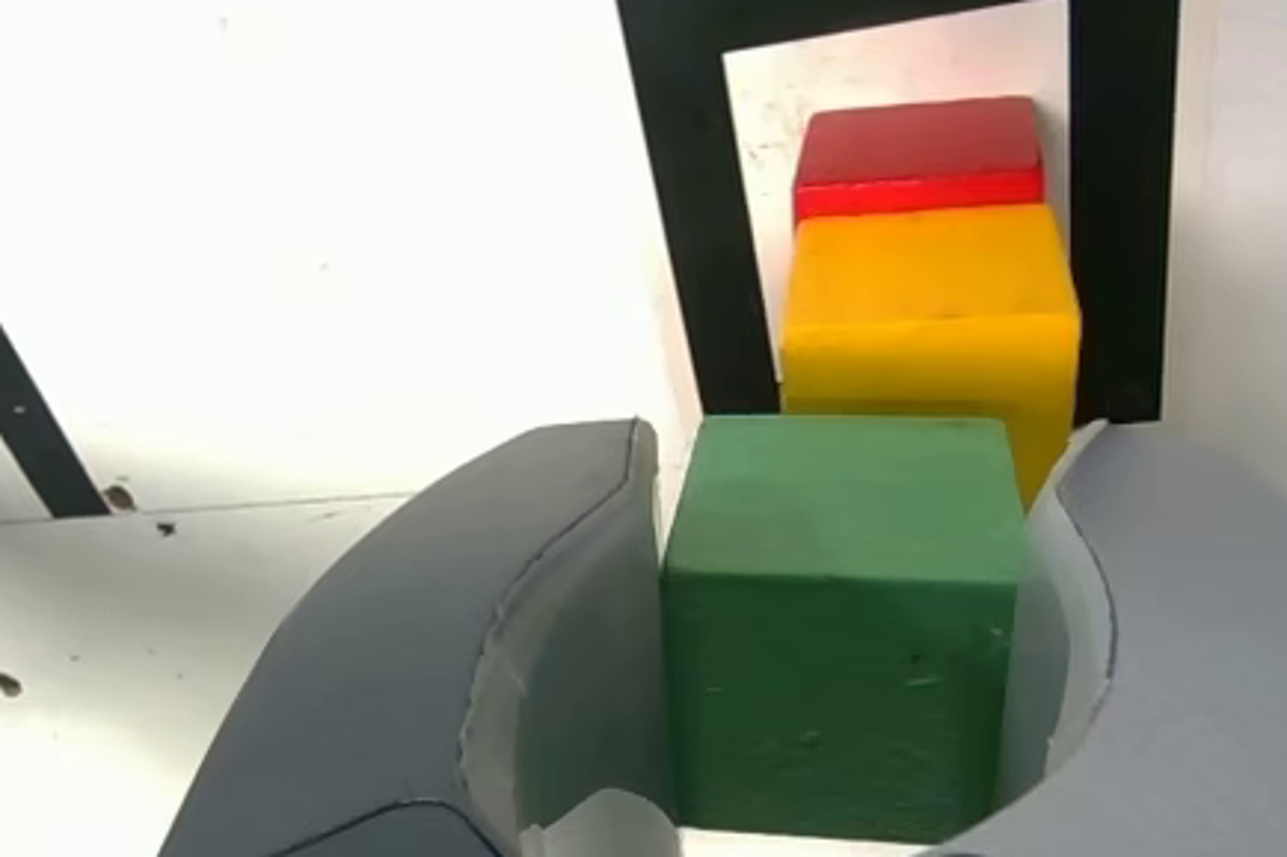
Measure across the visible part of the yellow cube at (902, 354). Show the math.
Physical span ≈ 3.9 cm
Endpoints: (781, 354), (1077, 354)
Apparent span = 1077 - 781 = 296 px
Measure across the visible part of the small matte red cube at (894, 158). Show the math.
Physical span ≈ 3.9 cm
Endpoints: (798, 166), (1040, 148)
Apparent span = √((1040 - 798)² + (166 - 148)²) = 243 px
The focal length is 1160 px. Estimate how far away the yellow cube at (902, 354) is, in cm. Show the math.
Depth = focal length × physical span / apparent span = 1160 × 3.9 / 296 = 15.3 cm
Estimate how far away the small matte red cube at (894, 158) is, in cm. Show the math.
Depth = focal length × physical span / apparent span = 1160 × 3.9 / 243 = 18.6 cm
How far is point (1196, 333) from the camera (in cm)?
23.2
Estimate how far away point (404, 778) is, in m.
0.079
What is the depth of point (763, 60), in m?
0.216
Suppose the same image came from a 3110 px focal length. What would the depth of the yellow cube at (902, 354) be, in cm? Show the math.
Depth = focal length × physical span / apparent span = 3110 × 3.9 / 296 = 41.0 cm
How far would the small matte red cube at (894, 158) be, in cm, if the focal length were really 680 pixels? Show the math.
Depth = focal length × physical span / apparent span = 680 × 3.9 / 243 = 10.9 cm
